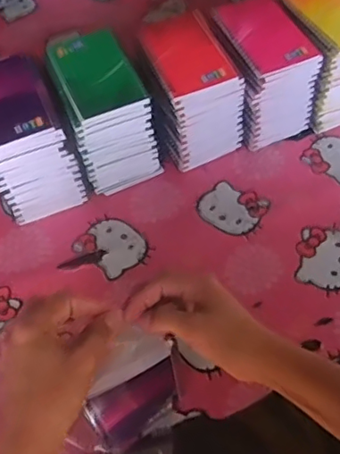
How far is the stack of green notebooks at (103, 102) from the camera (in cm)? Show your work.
Opposite edges: (79, 34), (133, 185)
True span ≈ 20.0 cm
Apparent span = √((133 - 79)² + (185 - 34)²) = 160 px
Focal length ≈ 570 px
Distance = focal length × true span / apparent span = 570 × 20.0 / 160 = 71.2 cm
